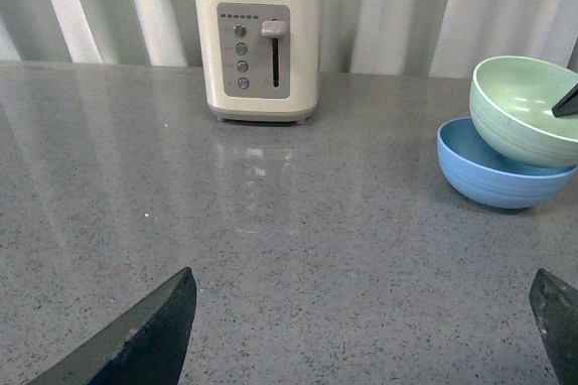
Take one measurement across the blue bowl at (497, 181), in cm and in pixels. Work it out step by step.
Physical span ≈ 11.3 cm
Opposite edges: (437, 143), (552, 196)
Apparent span = √((552 - 437)² + (196 - 143)²) = 127 px
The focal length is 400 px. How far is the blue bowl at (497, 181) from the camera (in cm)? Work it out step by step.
Distance from the camera = focal length × physical span / apparent span = 400 × 11.3 / 127 = 35.6 cm
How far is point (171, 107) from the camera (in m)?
0.600
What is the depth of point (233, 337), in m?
0.262
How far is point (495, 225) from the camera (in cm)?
37.5
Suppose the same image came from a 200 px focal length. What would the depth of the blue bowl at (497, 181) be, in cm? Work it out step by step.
Distance from the camera = focal length × physical span / apparent span = 200 × 11.3 / 127 = 17.8 cm
